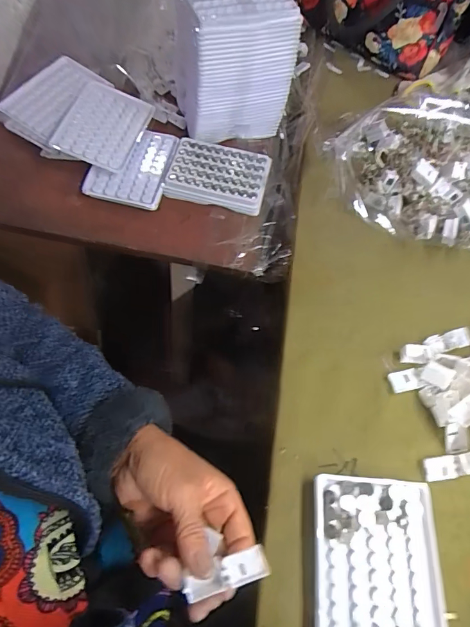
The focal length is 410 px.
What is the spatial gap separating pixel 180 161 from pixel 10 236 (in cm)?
60.2

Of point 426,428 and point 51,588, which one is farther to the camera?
point 426,428

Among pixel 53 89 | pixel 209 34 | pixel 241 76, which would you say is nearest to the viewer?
pixel 209 34

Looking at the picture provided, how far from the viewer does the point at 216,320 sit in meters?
1.079

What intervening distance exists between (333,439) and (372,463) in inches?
1.53

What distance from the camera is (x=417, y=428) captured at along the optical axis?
37.4 cm

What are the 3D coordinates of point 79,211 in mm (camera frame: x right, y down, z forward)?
(-196, -129, 513)

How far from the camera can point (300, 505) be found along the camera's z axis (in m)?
0.339

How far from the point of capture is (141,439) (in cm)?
31.8

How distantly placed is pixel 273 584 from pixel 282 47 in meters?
0.564

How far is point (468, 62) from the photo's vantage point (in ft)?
1.957

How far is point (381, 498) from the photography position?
0.331m

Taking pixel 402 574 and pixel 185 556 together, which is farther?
pixel 402 574

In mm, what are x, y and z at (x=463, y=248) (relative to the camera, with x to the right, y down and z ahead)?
(256, -72, 456)

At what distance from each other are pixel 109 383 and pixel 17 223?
268 mm

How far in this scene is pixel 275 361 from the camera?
42.16 inches

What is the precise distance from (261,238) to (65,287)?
654mm

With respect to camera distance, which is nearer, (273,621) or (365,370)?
(273,621)

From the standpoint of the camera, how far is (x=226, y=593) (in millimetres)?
269

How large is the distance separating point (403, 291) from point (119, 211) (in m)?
0.355

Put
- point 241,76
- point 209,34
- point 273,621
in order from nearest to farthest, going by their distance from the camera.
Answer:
1. point 273,621
2. point 209,34
3. point 241,76

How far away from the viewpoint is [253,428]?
108.1 cm

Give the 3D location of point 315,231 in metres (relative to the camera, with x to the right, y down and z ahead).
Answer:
(0.094, -0.096, 0.475)
